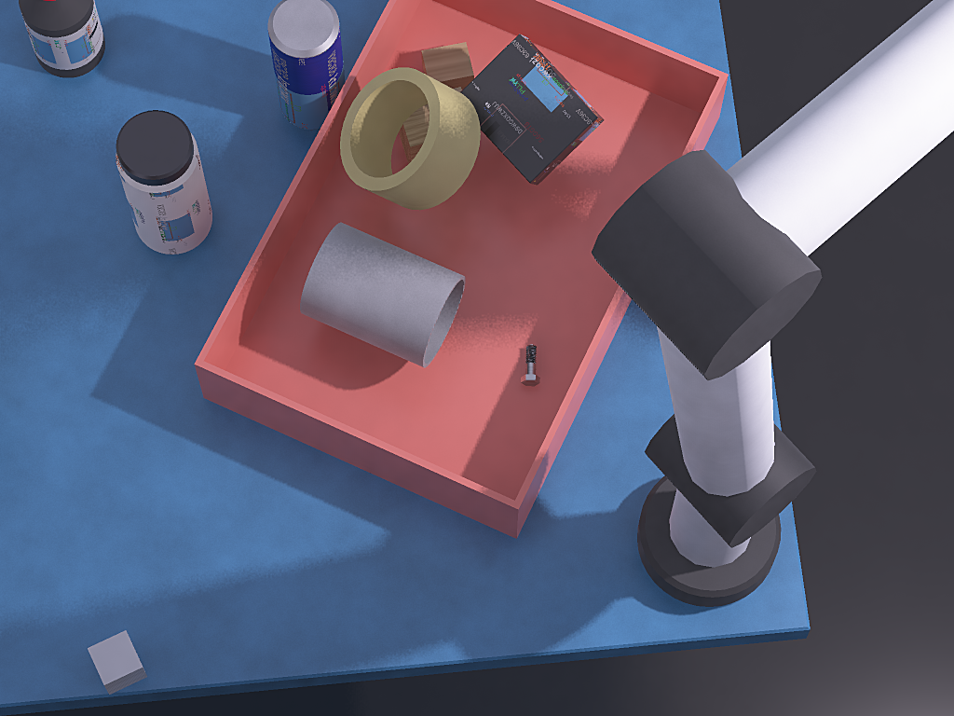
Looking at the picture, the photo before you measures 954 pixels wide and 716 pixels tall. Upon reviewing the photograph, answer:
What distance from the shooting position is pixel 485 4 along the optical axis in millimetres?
2106

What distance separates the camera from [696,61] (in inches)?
80.49

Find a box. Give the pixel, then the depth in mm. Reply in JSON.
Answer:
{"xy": [530, 110], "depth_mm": 2014}

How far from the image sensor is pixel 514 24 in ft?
6.940

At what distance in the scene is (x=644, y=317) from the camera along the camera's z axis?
2053 millimetres

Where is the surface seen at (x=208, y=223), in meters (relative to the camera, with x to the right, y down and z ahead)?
(-0.206, -0.103, 2.057)

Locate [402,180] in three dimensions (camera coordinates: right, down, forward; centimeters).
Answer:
(-5.4, -13.0, 196.8)

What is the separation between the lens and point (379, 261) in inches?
77.19

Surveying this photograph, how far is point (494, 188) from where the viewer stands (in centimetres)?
208.6

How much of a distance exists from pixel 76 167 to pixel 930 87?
2.936ft

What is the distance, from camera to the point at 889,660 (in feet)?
8.698

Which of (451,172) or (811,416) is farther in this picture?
(811,416)

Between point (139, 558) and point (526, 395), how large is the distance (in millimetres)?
314

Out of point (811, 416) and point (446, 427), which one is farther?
point (811, 416)

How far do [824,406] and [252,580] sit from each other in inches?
36.56

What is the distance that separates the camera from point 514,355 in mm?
2039

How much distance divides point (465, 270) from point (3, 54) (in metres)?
0.410

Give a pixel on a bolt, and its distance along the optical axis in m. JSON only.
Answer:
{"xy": [530, 367], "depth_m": 2.025}
